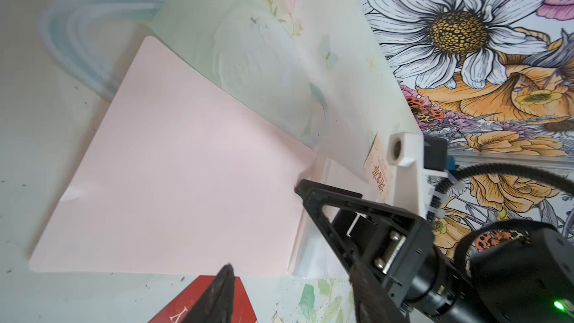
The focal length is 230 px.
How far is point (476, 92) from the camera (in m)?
0.51
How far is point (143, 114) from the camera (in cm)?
15.5
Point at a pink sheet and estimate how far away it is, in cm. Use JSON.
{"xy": [179, 200], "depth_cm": 17.5}
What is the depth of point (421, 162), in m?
0.22
